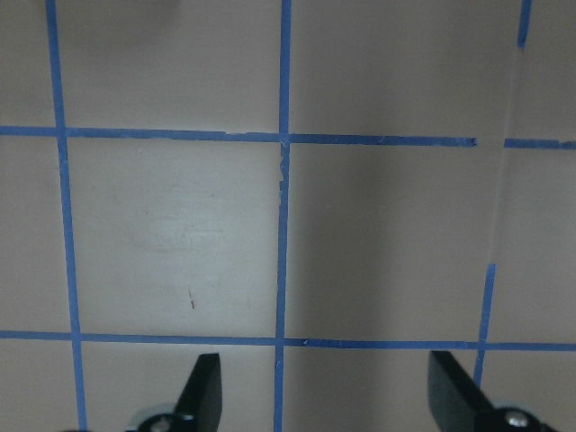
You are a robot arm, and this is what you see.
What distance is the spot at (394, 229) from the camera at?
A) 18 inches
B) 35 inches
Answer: A) 18 inches
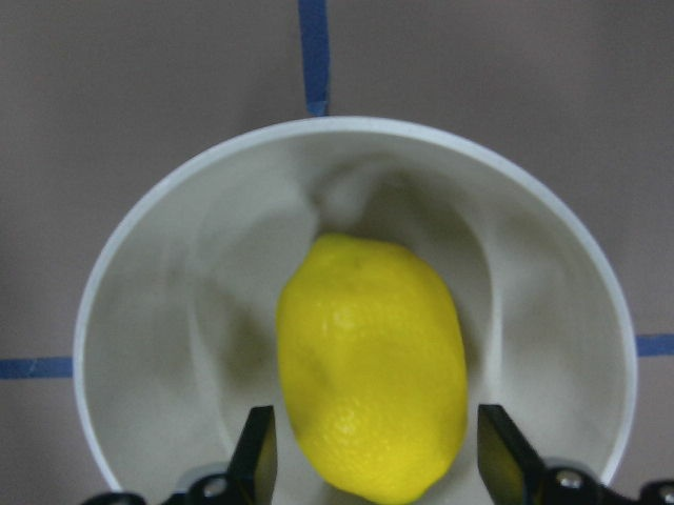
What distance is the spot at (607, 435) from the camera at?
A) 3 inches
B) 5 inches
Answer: B) 5 inches
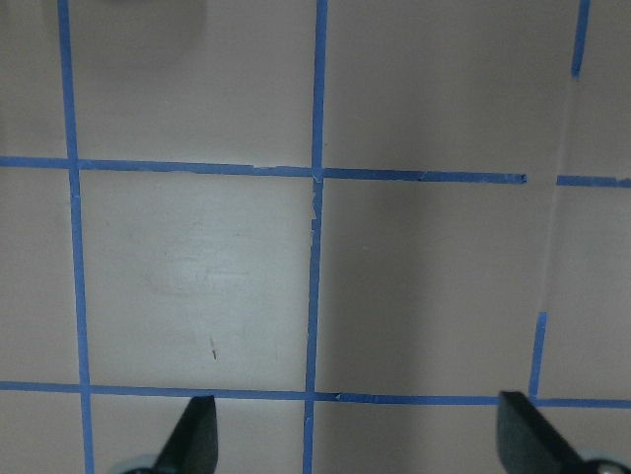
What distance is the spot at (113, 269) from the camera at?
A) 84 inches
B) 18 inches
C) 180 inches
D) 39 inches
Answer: B) 18 inches
